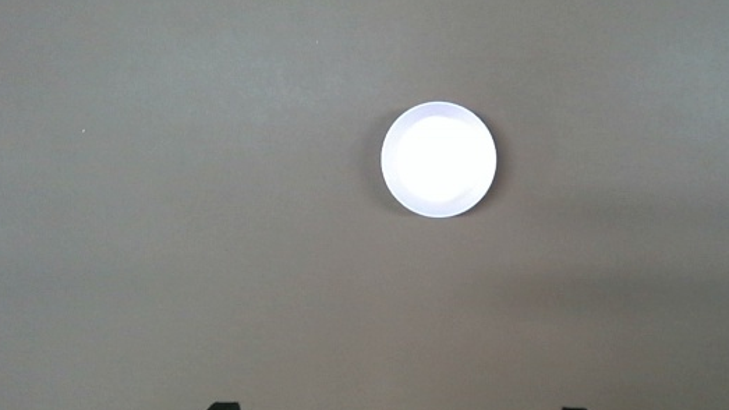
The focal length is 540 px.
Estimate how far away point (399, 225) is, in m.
0.622
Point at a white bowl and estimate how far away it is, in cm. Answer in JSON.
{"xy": [438, 158], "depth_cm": 59.7}
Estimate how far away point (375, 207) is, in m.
0.619
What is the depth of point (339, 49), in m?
0.587
